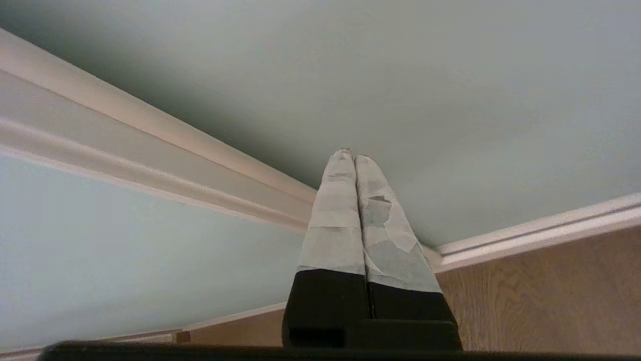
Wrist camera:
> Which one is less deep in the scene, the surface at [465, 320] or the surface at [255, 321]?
surface at [465, 320]
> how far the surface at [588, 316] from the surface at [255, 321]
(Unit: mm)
872
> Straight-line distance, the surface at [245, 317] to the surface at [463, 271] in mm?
670
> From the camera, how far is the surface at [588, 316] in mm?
680
